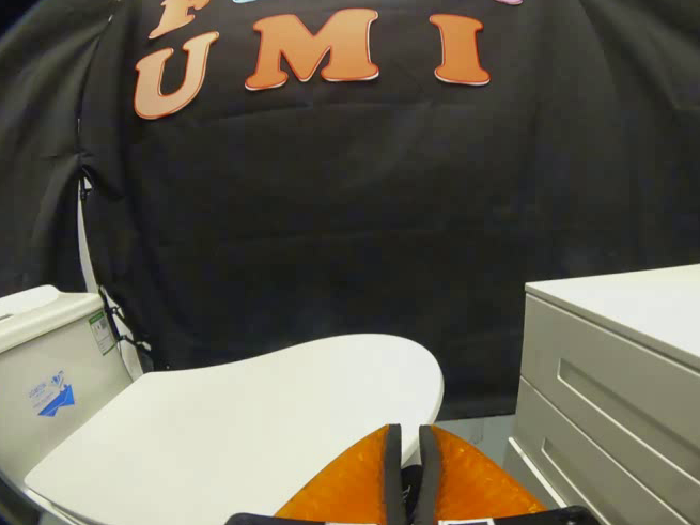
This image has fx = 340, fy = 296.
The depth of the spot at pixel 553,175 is 33 inches.
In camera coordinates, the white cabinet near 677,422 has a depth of 5 inches.
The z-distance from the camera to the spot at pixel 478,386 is 43 inches.
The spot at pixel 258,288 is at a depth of 42 inches.
